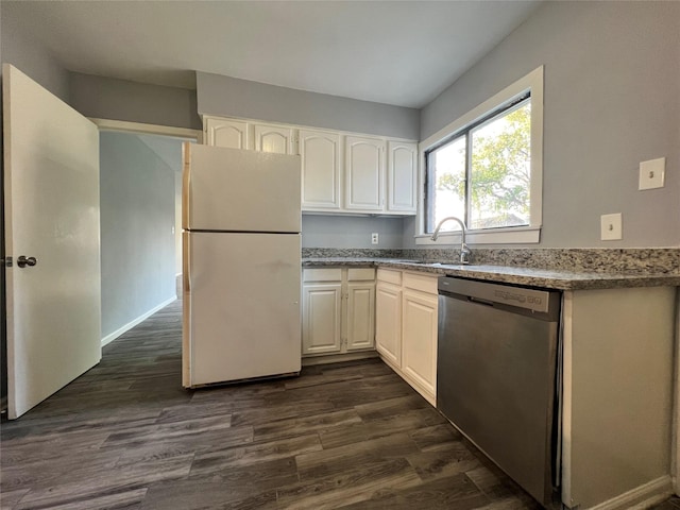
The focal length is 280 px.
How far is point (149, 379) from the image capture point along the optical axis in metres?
2.07

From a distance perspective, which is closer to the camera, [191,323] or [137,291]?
[191,323]

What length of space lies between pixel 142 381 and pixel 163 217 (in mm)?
3736

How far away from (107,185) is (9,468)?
8.86 ft

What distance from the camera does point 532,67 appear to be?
5.64 feet

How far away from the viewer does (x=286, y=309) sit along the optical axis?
6.83ft

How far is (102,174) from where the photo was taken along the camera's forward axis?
2895 mm

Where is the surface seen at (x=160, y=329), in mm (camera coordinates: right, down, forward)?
(-2191, 917, 3389)

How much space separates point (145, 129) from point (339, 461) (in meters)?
3.00

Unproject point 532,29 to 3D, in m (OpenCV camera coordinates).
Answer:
(1.19, -1.39, 1.71)

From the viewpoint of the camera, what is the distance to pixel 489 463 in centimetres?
128

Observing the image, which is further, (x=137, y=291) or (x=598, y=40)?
(x=137, y=291)

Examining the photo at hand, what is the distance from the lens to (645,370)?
3.48ft

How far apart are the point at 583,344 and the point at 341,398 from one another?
1358mm

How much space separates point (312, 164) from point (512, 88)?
1635 millimetres

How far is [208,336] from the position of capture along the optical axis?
192cm

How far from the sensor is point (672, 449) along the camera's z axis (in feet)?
3.70

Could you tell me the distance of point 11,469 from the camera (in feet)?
4.00

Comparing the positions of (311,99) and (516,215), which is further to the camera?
(311,99)

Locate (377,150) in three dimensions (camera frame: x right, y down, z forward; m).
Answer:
(0.39, -1.07, 2.83)

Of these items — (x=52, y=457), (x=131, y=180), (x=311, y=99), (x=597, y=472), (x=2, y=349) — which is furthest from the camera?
(x=131, y=180)

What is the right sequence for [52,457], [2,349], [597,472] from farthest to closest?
1. [2,349]
2. [52,457]
3. [597,472]

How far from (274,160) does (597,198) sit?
6.28 feet
